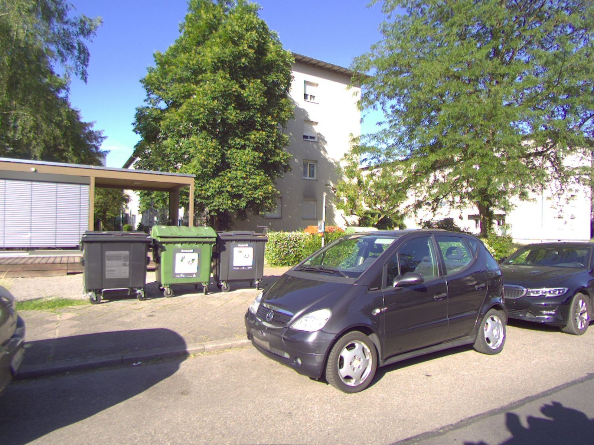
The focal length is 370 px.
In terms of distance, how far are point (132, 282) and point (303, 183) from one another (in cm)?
2042

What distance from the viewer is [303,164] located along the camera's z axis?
27.0 metres

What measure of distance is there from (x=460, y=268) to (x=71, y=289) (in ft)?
24.0

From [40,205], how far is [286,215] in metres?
16.9

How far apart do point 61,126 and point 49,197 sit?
9.55 meters

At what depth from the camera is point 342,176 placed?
28.5 metres

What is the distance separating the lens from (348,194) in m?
24.7

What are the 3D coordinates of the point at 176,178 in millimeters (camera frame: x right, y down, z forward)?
(-4161, -1460, 12339)

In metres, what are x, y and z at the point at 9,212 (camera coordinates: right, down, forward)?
(-8.16, -0.28, 9.90)

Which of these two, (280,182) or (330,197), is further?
(330,197)

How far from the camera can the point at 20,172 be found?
1000cm

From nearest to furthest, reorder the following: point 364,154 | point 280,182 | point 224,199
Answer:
point 364,154 → point 224,199 → point 280,182

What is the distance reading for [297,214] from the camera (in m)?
26.4

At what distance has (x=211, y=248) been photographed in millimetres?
8183

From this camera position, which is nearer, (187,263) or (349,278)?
(349,278)

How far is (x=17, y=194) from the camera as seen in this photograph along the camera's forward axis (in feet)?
32.8

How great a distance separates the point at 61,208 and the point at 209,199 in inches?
302

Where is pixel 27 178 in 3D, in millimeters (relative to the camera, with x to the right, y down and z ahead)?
(-7800, -1214, 10144)

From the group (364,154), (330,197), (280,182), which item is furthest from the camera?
(330,197)

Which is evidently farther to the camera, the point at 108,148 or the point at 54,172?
the point at 108,148

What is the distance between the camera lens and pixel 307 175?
89.3 feet

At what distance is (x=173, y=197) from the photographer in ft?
47.5

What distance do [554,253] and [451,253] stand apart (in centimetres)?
516
